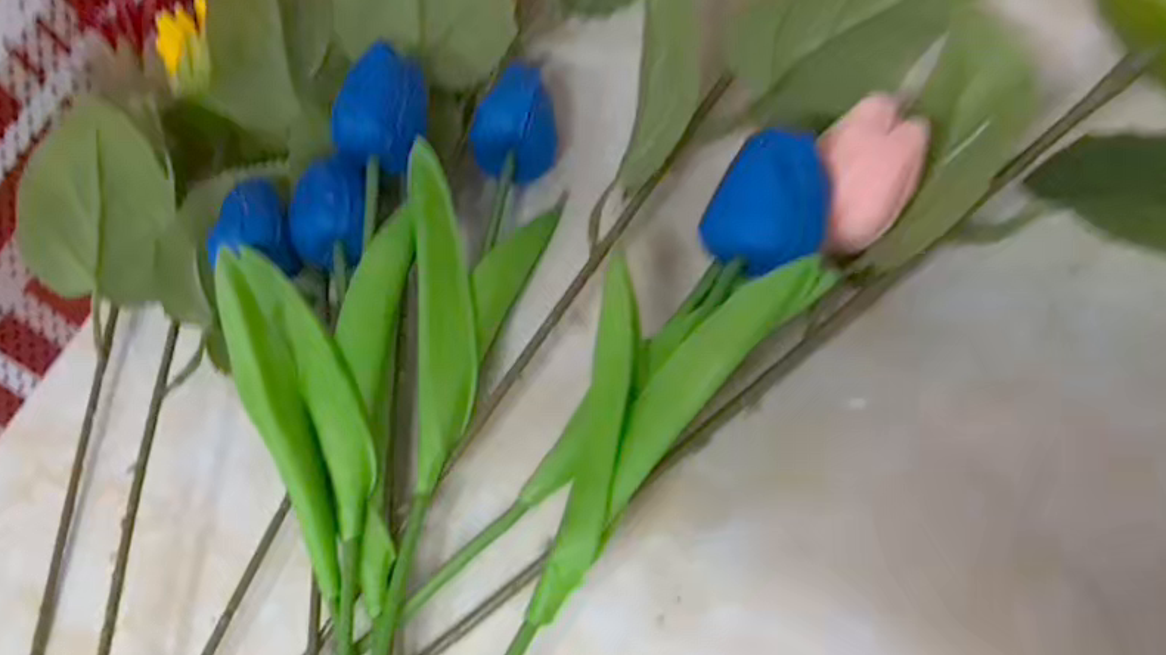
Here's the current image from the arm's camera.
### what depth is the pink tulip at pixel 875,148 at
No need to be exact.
12 inches

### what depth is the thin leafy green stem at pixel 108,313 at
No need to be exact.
18 inches

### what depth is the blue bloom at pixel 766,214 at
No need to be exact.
11 inches

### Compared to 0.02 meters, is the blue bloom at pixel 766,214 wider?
yes

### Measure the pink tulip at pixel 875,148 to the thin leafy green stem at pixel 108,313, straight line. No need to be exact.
13 inches

